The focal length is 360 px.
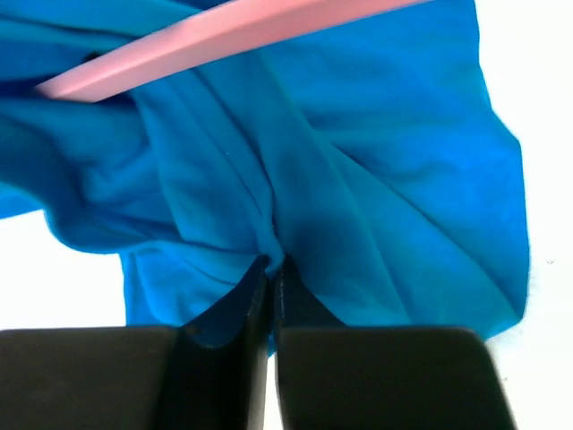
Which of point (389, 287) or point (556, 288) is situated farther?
point (556, 288)

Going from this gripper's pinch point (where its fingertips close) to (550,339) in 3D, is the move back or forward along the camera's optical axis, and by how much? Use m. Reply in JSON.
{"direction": "forward", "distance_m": 0.025}

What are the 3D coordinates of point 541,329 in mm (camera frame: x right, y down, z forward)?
(127, 56, 175)

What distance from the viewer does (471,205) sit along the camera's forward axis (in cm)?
16.0

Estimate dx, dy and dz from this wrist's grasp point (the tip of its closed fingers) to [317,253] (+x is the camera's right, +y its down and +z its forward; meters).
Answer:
(0.018, -0.004, 0.004)

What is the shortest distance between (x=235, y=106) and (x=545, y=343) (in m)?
0.189

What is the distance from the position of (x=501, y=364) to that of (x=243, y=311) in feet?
0.527

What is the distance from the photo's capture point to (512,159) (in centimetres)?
15.7

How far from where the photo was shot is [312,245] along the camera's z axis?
15.3 centimetres

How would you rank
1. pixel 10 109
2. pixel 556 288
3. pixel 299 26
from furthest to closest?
pixel 556 288 → pixel 10 109 → pixel 299 26

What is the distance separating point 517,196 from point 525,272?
0.120ft

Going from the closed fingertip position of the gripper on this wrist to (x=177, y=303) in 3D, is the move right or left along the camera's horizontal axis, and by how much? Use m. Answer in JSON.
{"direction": "left", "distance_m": 0.048}

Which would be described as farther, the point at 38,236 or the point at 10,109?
the point at 38,236

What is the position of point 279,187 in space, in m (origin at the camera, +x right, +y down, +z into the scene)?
(-0.004, -0.013, 0.154)

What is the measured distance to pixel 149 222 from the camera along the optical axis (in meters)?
0.168

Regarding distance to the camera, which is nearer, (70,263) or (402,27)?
(402,27)

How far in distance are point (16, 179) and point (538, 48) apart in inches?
9.63

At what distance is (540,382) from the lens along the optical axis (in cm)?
17.5

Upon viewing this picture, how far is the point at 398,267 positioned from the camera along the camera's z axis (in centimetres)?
15.9

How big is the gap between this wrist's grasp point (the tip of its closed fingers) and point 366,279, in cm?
4.0

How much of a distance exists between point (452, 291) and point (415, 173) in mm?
57

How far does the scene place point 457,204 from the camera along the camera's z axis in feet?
0.526

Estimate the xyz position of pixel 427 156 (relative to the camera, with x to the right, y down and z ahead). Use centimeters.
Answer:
(6.2, -2.7, 15.7)

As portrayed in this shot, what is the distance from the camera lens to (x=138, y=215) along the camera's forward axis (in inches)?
6.62

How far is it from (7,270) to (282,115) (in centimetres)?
23.3

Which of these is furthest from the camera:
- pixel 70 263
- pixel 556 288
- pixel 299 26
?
pixel 70 263

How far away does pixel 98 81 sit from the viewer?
0.135m
